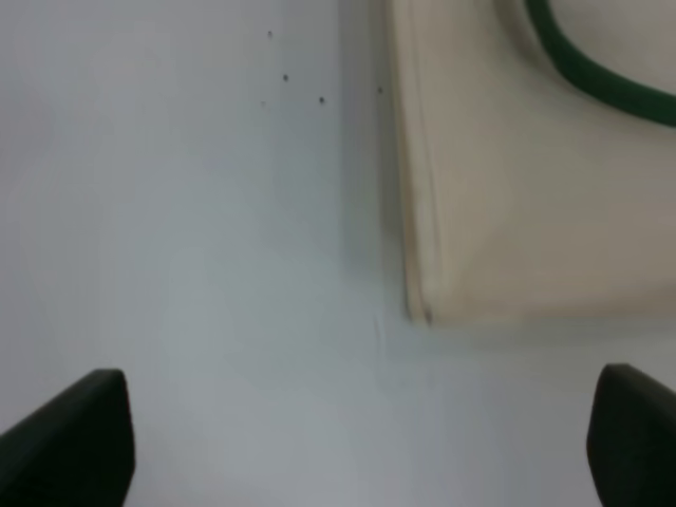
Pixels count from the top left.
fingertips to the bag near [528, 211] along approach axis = 213 millimeters
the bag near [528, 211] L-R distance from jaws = Right by 94 millimeters
